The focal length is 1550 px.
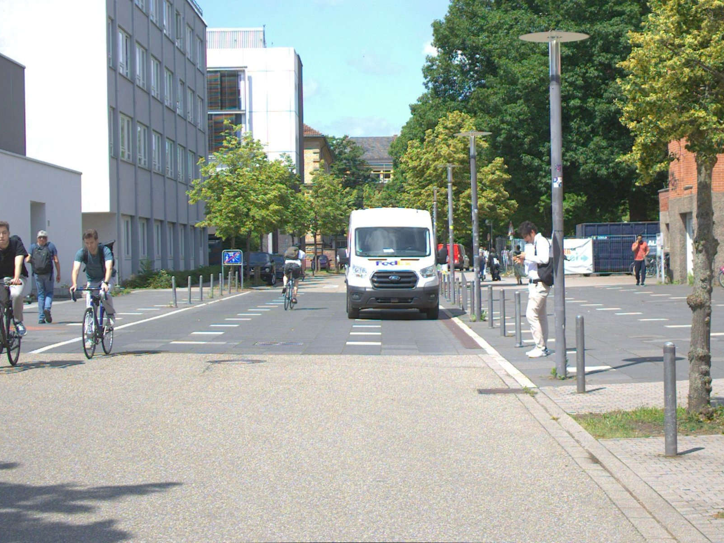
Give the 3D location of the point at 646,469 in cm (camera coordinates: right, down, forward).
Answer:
(190, 131, 1035)

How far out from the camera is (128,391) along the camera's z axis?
1579cm

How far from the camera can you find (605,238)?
252ft

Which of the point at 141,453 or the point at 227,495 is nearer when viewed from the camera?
the point at 227,495

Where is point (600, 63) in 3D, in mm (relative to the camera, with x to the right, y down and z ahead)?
(12319, -10677, 79995)

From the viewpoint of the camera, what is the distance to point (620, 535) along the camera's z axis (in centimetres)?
811

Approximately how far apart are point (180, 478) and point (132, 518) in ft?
4.82

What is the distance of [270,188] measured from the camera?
203 ft

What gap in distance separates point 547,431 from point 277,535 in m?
5.04

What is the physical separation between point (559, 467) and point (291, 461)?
183 cm

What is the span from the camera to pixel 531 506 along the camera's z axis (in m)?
9.10

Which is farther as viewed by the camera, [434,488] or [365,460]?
[365,460]

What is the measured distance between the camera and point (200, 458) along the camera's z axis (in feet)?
36.0

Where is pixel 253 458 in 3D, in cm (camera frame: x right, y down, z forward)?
(-77, 131, 1097)

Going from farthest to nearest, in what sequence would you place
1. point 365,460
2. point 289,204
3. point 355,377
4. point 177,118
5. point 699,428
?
1. point 177,118
2. point 289,204
3. point 355,377
4. point 699,428
5. point 365,460

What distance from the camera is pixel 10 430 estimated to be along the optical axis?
12524 millimetres

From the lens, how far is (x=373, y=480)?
9937 millimetres

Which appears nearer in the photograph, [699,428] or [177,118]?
[699,428]

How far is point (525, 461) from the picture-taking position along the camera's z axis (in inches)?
429

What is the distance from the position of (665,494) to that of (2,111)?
4335 cm

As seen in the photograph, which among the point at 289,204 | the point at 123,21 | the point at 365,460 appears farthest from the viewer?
the point at 289,204

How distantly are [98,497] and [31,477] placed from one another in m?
0.88

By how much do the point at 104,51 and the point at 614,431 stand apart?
51.9 m
